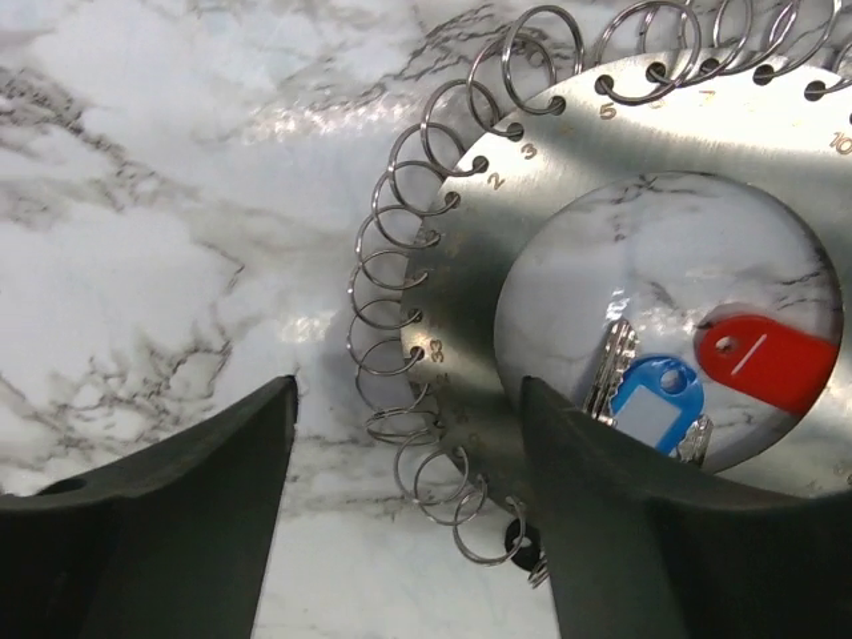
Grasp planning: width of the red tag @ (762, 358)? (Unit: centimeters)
2.1 centimeters

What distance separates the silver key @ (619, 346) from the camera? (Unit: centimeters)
14.5 centimeters

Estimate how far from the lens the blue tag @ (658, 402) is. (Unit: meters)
0.146 meters

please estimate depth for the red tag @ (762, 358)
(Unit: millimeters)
137 millimeters

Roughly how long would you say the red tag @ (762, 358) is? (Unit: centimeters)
3.4 centimeters

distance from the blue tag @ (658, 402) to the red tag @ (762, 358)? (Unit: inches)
1.1 inches

